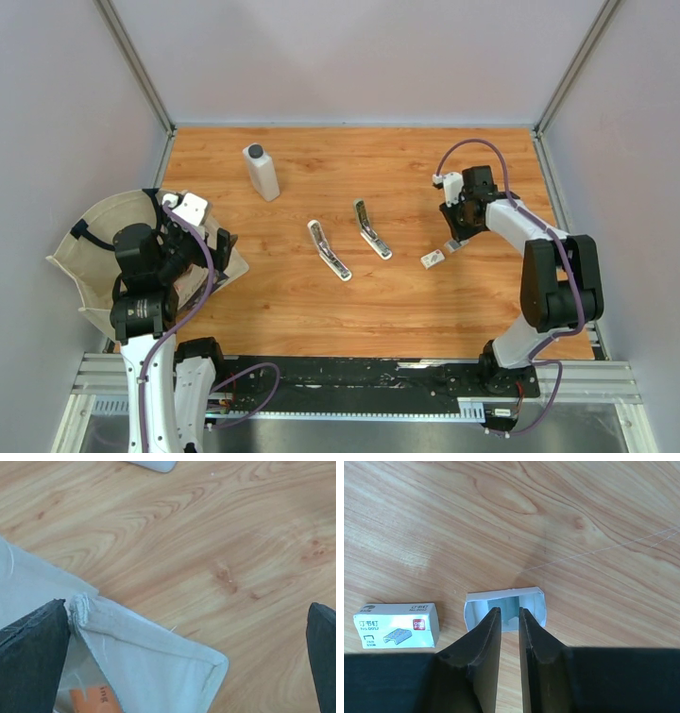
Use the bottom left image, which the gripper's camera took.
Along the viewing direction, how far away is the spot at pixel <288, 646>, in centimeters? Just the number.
37.8
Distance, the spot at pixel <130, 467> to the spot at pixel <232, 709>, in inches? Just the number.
10.6
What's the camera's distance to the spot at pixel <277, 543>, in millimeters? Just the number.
408
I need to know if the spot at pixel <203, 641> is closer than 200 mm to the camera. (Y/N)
N
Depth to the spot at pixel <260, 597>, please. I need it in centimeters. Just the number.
39.5
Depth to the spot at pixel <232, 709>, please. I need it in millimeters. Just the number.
370
